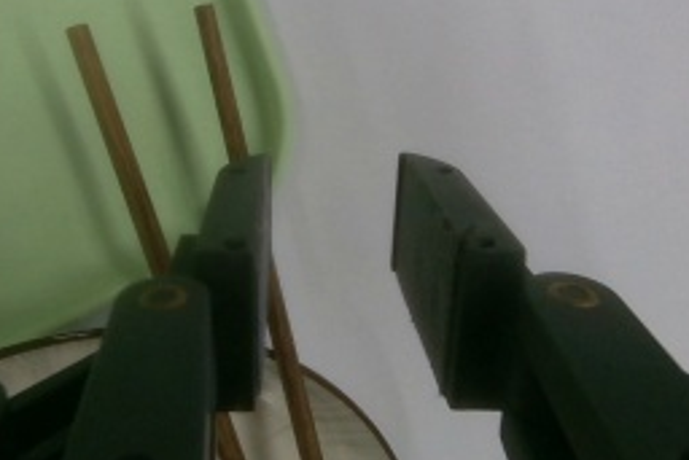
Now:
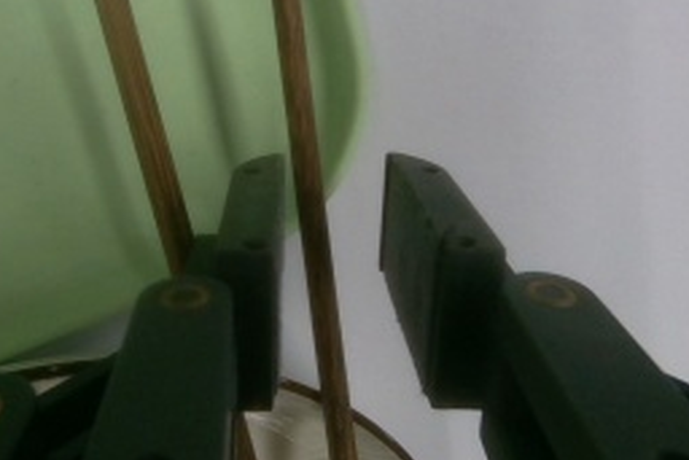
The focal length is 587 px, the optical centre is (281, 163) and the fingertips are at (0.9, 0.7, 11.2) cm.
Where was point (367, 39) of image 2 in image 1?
[290, 73]
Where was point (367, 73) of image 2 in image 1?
[293, 100]
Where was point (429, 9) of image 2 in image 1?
[341, 46]
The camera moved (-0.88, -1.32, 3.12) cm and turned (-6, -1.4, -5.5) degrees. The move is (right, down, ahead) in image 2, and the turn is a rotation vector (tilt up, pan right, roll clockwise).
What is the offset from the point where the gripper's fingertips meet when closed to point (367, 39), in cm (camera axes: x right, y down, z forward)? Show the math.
In image 1: (290, 73)
Lens distortion: small
Corrected for the turn = (290, 73) rotated by (6, 1.4, 5.5) degrees = (316, 11)
Shift in x = 316 - 367 = -51 px
Pixels from centre = 316 - 281 = 35 px
Depth = (focal length * move right - pixels from centre * move ahead) / shift = (587 * (-0.88) - 35 * 3.12) / (-51) = (-516.56 - 109.2) / (-51) = -625.76 / (-51) = 12.3 cm
Right of the camera = (x - centre x) * depth / focal length = (367 - 281) * 12.3 / 587 = 1.8 cm
Down from the camera = (y - centre y) * depth / focal length = (39 - 163) * 12.3 / 587 = -2.6 cm
From the fingertips = (right, down, depth) - fingertips = (1.8, -2.6, 12.3) - (0.9, 0.7, 11.2) = (0.9, -3.3, 1.1) cm
Would the fingertips close on that exact spot? no
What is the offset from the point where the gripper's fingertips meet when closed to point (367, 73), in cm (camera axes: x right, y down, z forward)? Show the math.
In image 1: (293, 100)
Lens distortion: small
Corrected for the turn = (293, 100) rotated by (6, 1.4, 5.5) degrees = (317, 39)
Shift in x = 317 - 367 = -50 px
Pixels from centre = 317 - 281 = 36 px
Depth = (focal length * move right - pixels from centre * move ahead) / shift = (587 * (-0.88) - 36 * 3.12) / (-50) = (-516.56 - 112.32) / (-50) = -628.88 / (-50) = 12.6 cm
Right of the camera = (x - centre x) * depth / focal length = (367 - 281) * 12.6 / 587 = 1.8 cm
Down from the camera = (y - centre y) * depth / focal length = (73 - 163) * 12.6 / 587 = -1.9 cm
From the fingertips = (right, down, depth) - fingertips = (1.8, -1.9, 12.6) - (0.9, 0.7, 11.2) = (0.9, -2.6, 1.4) cm
Would the fingertips close on that exact spot? no
